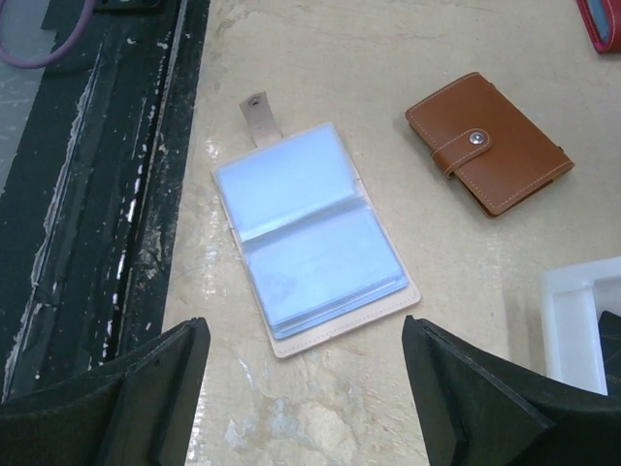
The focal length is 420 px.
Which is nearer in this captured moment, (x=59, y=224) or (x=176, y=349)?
(x=176, y=349)

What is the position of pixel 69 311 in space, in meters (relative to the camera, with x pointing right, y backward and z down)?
(-0.172, -0.298, 0.056)

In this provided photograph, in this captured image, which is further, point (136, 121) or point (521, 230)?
point (136, 121)

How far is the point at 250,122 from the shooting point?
0.348 metres

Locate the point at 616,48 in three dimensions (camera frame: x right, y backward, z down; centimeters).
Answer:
(24.9, -34.0, -15.0)

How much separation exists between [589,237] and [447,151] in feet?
0.378

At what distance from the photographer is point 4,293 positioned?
0.303m

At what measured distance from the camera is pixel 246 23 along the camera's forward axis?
1.296ft

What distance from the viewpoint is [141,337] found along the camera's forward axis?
29.3 centimetres

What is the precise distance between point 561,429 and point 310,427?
0.227m

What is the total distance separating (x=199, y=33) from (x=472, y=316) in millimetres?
343

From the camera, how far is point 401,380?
0.268 meters

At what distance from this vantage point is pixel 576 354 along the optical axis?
22.7cm

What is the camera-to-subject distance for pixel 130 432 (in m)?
0.084

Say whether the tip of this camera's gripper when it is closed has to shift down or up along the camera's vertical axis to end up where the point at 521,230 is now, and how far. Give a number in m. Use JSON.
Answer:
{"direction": "up", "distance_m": 0.030}

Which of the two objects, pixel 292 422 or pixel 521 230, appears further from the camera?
pixel 521 230

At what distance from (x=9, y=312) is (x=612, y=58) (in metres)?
0.511

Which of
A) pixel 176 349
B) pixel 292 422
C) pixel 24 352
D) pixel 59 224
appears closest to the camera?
pixel 176 349

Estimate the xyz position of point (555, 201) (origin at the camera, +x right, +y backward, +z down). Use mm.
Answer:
(178, -304, -23)

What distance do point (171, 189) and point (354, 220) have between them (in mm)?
149

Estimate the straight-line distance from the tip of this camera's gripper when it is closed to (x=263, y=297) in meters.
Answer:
0.141

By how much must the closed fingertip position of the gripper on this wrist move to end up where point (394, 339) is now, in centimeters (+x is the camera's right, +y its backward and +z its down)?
(5.7, -13.0, 4.2)

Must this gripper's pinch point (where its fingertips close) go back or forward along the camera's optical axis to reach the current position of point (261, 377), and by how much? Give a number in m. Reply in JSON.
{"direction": "forward", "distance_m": 0.127}

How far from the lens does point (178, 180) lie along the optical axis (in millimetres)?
338

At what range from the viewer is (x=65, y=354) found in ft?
0.940

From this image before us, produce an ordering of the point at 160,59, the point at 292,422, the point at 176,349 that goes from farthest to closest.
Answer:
the point at 160,59
the point at 292,422
the point at 176,349

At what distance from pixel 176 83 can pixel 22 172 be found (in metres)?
0.147
